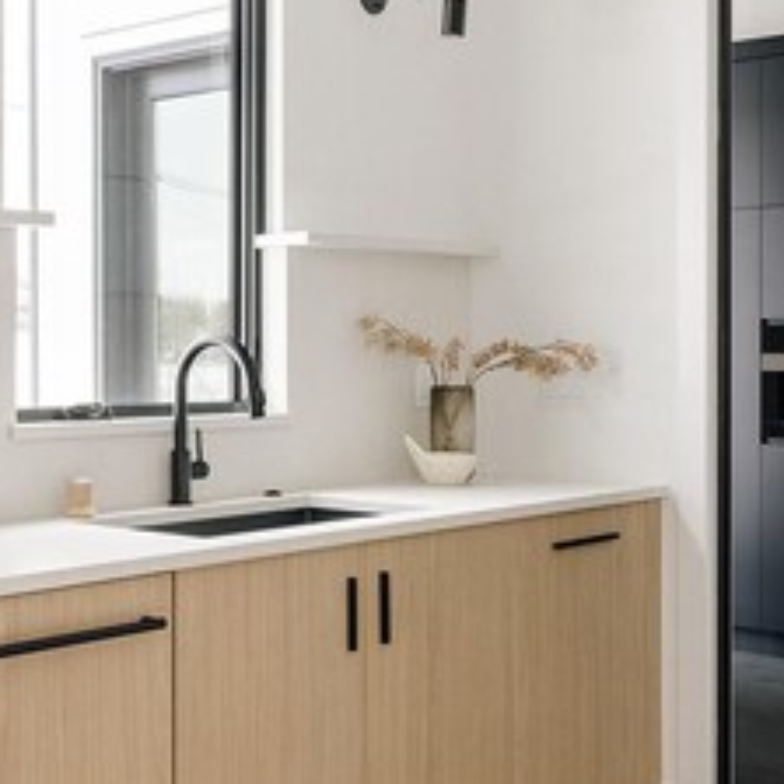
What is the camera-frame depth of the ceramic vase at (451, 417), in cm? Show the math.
Opposite edges: (451, 383), (451, 452)
Real span parallel to the image plane ≈ 18.0 cm
Apparent span = 452 - 383 = 69 px
Focal length ≈ 1500 px
Depth = focal length · real span / apparent span = 1500 · 18.0 / 69 = 391.3 cm
